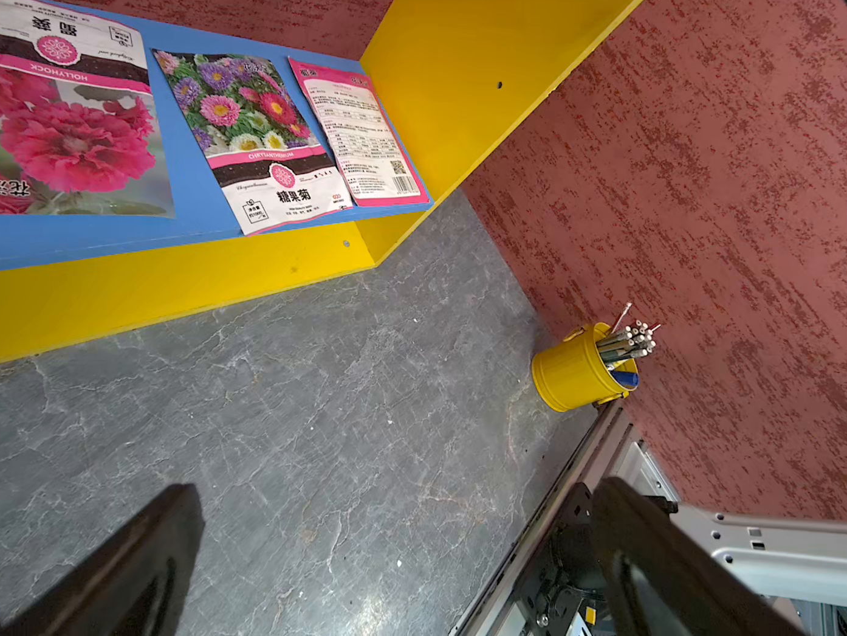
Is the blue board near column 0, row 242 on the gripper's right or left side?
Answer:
left
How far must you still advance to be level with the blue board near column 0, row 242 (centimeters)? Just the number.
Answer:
13.9
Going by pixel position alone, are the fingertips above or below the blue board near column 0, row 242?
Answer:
below
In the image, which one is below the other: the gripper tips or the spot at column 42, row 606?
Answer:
the spot at column 42, row 606
